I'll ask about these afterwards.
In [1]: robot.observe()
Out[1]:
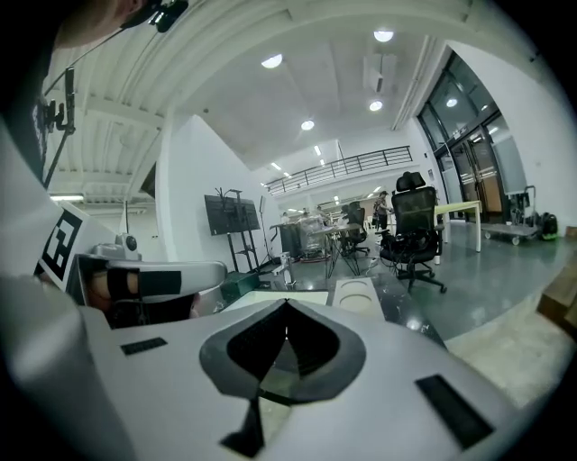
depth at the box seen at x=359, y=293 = 0.34 meters
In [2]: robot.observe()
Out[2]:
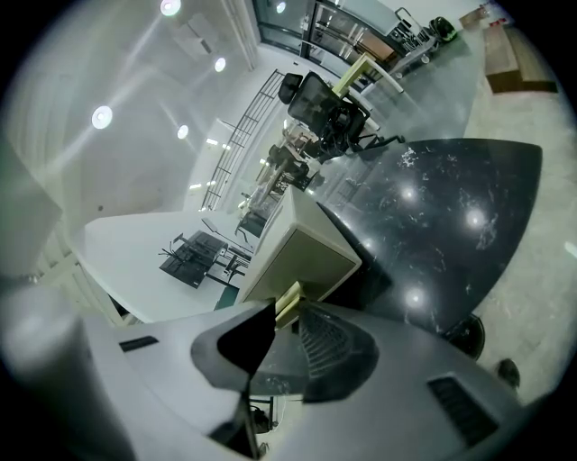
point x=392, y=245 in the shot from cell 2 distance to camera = 0.08 meters
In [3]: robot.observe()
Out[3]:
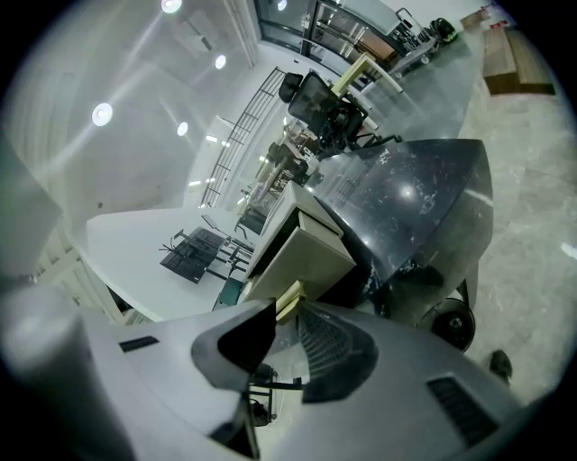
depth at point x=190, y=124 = 3.78 meters
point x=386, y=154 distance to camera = 0.14 meters
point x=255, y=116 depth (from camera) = 4.34 meters
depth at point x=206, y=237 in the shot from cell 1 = 1.90 meters
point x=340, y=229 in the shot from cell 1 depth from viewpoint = 1.51 meters
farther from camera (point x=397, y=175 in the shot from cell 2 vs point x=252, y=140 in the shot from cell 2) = point x=252, y=140 in the shot from cell 2
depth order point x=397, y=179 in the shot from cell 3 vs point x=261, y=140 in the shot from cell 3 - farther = point x=261, y=140 in the shot from cell 3
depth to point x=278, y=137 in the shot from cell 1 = 5.25 meters
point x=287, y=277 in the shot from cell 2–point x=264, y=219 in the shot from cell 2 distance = 3.07 meters
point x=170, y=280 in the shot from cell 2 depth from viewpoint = 1.52 meters
